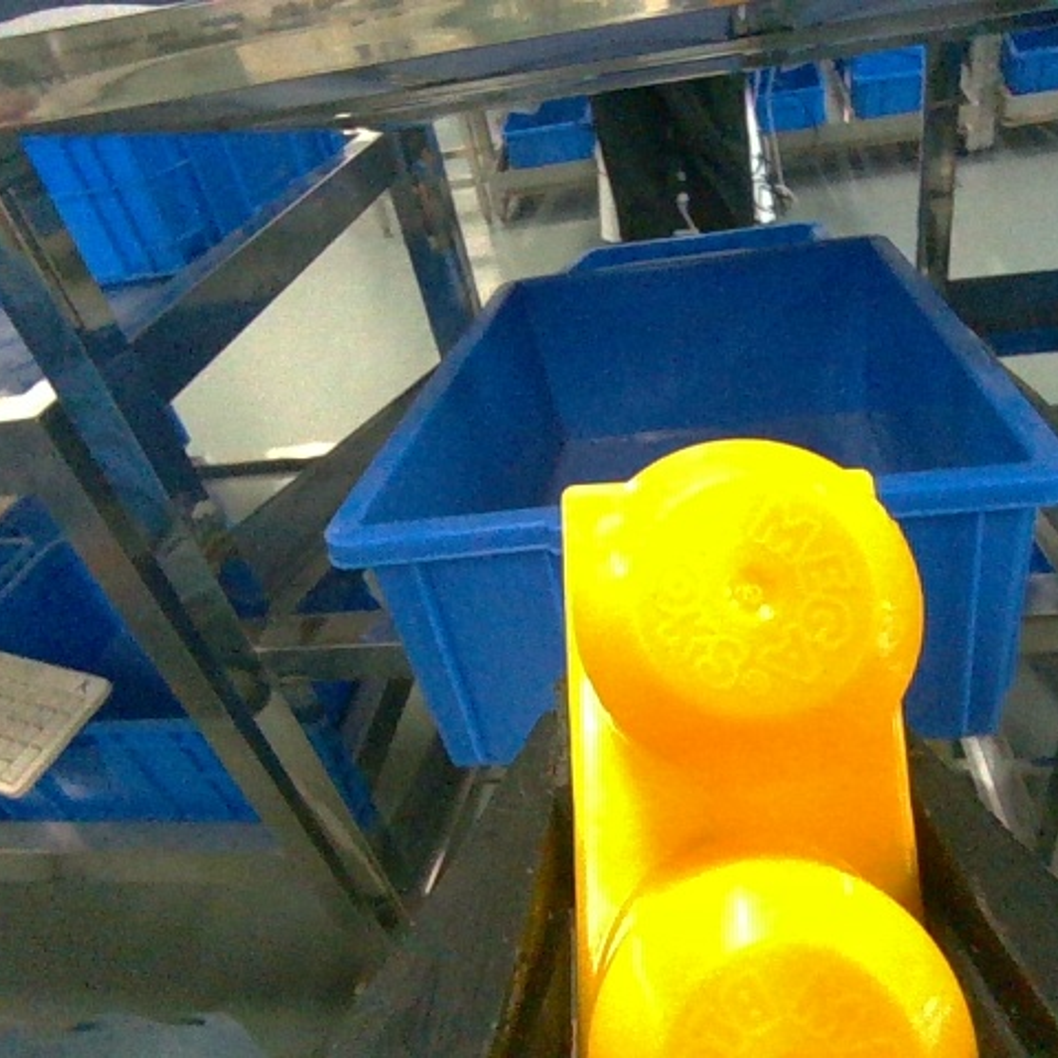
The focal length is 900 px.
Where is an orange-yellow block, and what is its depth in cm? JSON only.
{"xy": [748, 596], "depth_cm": 6.8}
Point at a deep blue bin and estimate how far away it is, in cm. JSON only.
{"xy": [461, 640], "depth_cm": 46.7}
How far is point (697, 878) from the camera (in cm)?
6.8
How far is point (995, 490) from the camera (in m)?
0.393
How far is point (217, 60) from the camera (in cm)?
42.5
